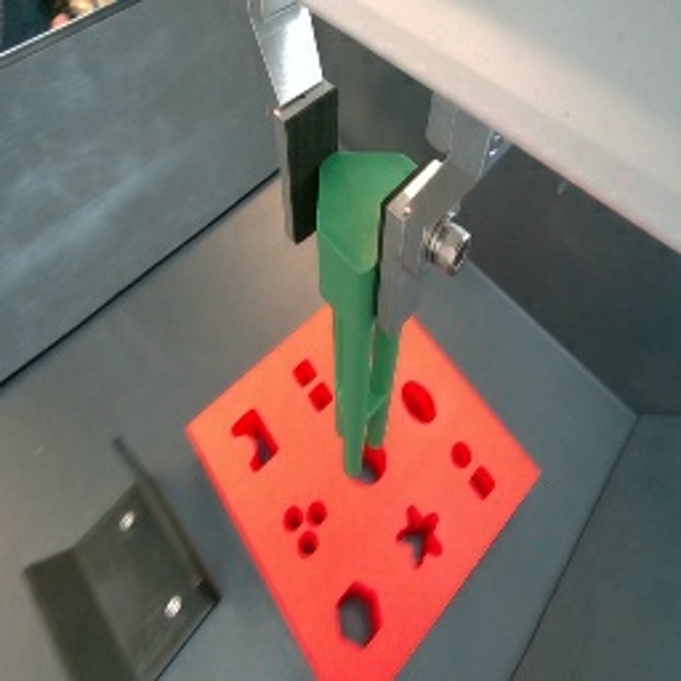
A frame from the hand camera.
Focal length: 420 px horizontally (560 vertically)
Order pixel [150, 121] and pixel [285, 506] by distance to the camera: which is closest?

When pixel [150, 121] and pixel [285, 506] are compared by distance to the camera, the closer is pixel [285, 506].

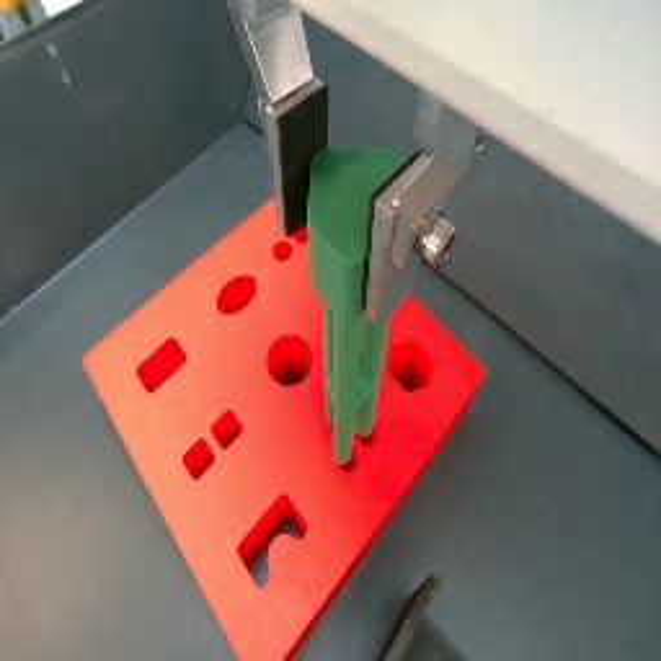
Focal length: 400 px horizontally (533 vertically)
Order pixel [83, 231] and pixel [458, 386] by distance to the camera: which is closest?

When pixel [83, 231] and pixel [458, 386] are compared by distance to the camera, the closer is pixel [458, 386].

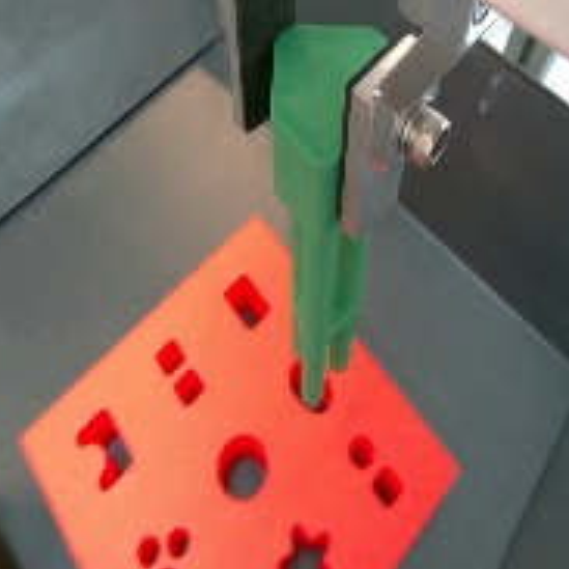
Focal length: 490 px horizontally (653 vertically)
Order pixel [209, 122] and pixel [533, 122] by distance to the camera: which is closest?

When pixel [209, 122] and pixel [533, 122] are compared by distance to the camera, the closer is pixel [533, 122].

